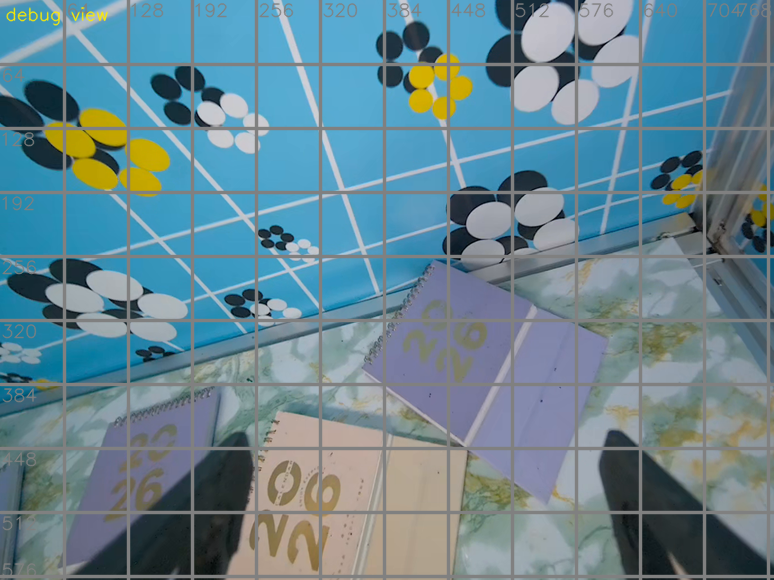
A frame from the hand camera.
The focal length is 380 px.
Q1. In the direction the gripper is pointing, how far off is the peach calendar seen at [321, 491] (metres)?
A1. 0.158 metres

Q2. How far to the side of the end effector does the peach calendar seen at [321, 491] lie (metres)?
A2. 0.092 metres left

